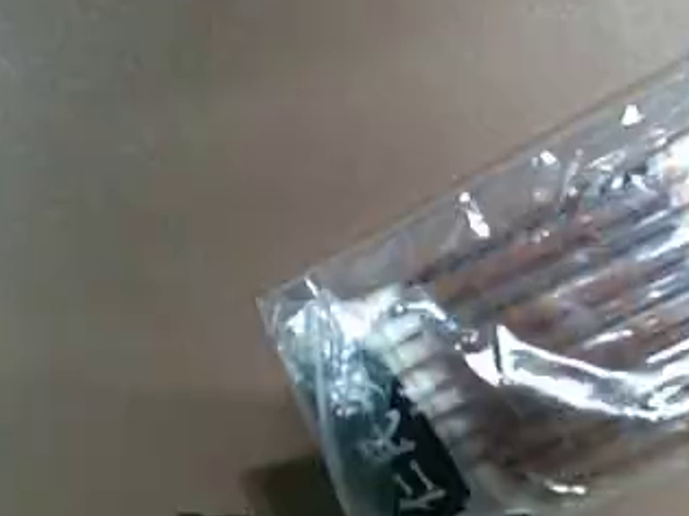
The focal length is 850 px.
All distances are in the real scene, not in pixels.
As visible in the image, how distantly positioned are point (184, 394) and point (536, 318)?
0.072 m

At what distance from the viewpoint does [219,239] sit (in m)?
0.160

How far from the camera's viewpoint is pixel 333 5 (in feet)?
0.476

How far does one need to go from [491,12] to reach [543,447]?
85 mm

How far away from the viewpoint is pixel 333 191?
155 millimetres

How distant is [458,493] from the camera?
17.0 cm

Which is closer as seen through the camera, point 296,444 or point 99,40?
point 99,40

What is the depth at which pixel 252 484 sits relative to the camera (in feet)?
0.582

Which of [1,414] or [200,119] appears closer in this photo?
[200,119]

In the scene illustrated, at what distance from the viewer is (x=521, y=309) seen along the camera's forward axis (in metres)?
0.159

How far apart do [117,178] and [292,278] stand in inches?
1.44

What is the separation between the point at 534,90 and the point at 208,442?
0.095 meters

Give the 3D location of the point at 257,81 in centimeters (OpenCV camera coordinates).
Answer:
(-1.5, -3.1, 15.0)

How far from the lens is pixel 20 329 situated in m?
0.170

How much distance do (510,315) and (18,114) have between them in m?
0.097

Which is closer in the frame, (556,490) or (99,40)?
(99,40)

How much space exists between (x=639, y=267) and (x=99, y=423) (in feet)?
0.366

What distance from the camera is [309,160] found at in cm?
15.4

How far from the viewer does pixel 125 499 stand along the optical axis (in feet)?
0.594

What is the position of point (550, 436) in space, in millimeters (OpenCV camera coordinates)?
(41, 36, 166)

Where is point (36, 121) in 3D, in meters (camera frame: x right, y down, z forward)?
(-0.055, -0.024, 0.156)
